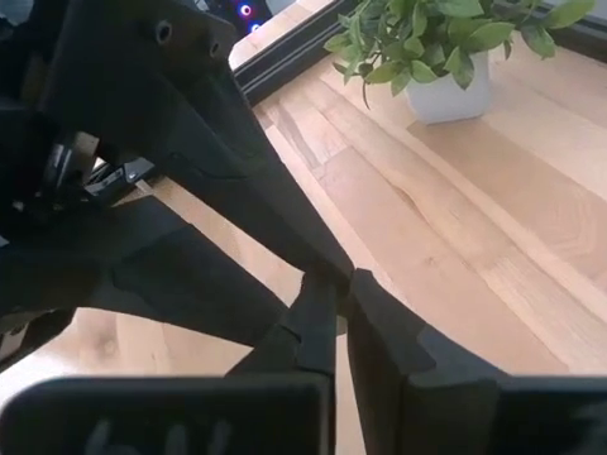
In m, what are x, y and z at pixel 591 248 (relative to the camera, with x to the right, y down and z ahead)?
(0.177, 0.013, 0.249)

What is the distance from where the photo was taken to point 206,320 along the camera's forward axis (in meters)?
0.109

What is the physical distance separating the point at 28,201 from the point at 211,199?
58 mm

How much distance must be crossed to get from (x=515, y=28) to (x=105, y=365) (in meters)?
0.417

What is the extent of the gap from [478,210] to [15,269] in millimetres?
280

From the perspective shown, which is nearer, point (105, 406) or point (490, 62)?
point (105, 406)

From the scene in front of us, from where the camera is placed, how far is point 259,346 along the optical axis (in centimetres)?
6.5

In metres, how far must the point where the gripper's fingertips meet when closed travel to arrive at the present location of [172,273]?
0.046

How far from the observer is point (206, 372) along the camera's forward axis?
32.0 cm

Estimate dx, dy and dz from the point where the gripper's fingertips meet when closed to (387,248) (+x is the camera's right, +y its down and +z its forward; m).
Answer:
(0.053, -0.002, 0.204)

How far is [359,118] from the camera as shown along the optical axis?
41.2 cm

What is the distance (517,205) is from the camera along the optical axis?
0.940 ft

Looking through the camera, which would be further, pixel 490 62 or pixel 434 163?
pixel 490 62

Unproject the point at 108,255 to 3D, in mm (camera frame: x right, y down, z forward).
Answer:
(-51, 7, 106)

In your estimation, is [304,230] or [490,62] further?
[490,62]

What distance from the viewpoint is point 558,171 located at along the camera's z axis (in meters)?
0.287

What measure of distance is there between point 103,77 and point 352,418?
9.38 inches

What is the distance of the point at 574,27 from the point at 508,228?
0.637 ft

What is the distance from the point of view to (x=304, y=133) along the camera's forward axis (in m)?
0.438

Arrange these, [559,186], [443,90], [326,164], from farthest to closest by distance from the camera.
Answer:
[326,164], [443,90], [559,186]

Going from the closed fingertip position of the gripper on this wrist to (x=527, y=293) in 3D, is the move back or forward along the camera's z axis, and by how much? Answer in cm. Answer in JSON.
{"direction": "forward", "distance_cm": 14.1}

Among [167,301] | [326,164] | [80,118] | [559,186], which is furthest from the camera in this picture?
[326,164]

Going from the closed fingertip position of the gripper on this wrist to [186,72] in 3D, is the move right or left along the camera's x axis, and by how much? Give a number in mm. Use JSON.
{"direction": "left", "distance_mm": 42}

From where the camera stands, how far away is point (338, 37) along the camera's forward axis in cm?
33.6

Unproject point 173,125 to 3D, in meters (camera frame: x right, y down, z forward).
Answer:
(-0.029, -0.023, 0.092)

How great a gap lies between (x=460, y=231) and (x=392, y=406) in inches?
9.70

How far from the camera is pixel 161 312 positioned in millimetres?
109
